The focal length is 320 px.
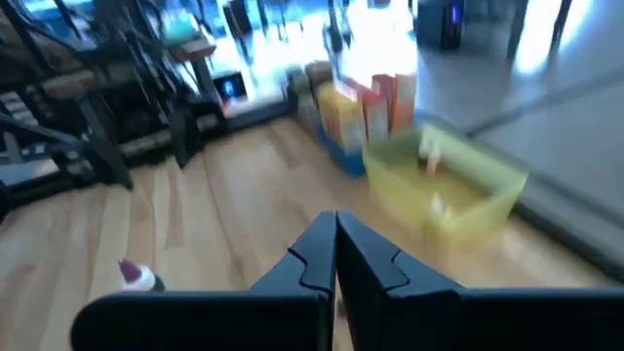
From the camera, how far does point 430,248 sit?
0.387 meters

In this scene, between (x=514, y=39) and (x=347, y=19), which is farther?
(x=347, y=19)

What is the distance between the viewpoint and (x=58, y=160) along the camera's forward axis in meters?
0.338

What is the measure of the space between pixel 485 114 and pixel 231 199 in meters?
2.211

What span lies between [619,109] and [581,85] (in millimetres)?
395

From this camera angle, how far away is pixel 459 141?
0.444 meters

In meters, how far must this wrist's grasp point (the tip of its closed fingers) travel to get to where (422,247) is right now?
0.317

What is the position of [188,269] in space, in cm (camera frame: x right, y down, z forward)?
(-16.1, 12.5, 42.1)

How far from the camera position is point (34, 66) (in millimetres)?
1359

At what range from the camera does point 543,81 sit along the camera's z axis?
8.005 ft

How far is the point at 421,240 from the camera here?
39.9 cm

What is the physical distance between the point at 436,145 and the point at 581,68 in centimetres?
293.8

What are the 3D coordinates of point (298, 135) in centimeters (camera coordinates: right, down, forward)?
(-2.2, -8.6, 66.7)

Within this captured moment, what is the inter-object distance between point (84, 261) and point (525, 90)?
286.0 centimetres

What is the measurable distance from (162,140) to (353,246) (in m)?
0.364

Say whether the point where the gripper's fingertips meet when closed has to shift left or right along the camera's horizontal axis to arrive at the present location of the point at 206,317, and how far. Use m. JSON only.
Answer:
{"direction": "left", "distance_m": 0.022}

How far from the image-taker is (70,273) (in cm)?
44.7

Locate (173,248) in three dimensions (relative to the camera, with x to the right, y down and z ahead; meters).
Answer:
(-0.197, 0.104, 0.457)

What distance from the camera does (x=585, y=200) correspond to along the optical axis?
1455mm

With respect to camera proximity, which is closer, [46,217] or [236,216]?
[236,216]

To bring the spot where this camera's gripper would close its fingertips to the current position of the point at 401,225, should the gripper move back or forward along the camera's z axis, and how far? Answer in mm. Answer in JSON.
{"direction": "forward", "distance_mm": 314}

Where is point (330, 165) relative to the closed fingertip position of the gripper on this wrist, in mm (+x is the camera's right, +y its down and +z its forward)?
(26, -37, 451)

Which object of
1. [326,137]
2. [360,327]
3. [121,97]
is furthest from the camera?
[326,137]

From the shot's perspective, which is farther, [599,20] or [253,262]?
[599,20]

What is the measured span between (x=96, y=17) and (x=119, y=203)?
305mm

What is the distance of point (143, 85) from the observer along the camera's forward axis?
14.61 inches

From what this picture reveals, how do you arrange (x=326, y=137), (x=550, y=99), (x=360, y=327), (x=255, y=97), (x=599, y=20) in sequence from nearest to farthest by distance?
(x=360, y=327)
(x=326, y=137)
(x=255, y=97)
(x=550, y=99)
(x=599, y=20)
